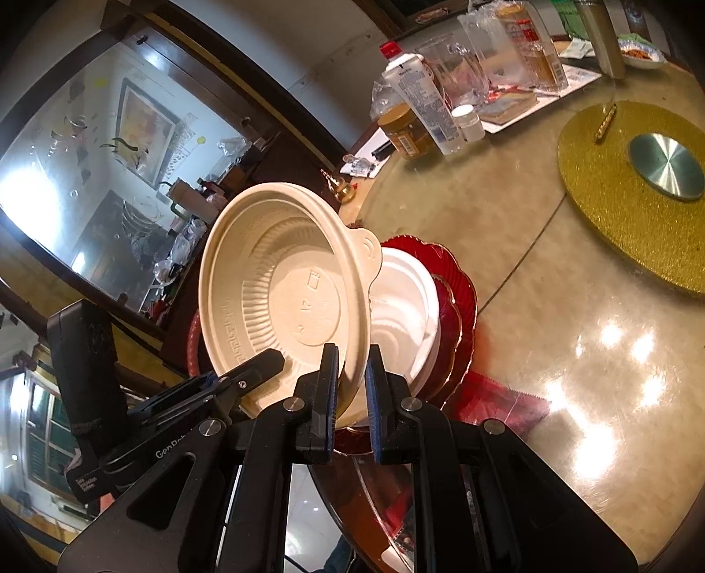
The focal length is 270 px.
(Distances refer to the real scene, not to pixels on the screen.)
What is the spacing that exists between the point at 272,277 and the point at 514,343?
21.5cm

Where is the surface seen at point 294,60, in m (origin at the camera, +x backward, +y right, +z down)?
(-1.236, -0.345, -1.437)

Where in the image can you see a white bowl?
(406,309)

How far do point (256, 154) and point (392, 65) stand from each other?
106.8cm

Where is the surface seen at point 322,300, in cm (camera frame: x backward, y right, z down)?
(-17.4, -1.7, 0.8)

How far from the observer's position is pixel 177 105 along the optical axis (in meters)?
0.976

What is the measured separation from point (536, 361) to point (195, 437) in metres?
0.241

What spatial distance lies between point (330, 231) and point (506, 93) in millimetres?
479

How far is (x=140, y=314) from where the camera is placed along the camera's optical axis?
0.822 metres

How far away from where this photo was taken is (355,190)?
53.8 centimetres

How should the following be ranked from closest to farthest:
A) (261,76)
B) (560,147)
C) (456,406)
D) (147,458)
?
(147,458)
(456,406)
(560,147)
(261,76)

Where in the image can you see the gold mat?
[617, 212]

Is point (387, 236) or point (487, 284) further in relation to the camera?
point (387, 236)

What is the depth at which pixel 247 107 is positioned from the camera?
1.177 m

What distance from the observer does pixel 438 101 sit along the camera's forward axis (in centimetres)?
29.4

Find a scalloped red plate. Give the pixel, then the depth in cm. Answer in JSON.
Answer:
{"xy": [462, 306], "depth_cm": 18.3}

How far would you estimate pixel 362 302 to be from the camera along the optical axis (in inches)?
4.25

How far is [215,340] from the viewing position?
184mm

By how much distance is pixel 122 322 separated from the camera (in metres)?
0.767

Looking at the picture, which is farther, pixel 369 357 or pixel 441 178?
pixel 441 178
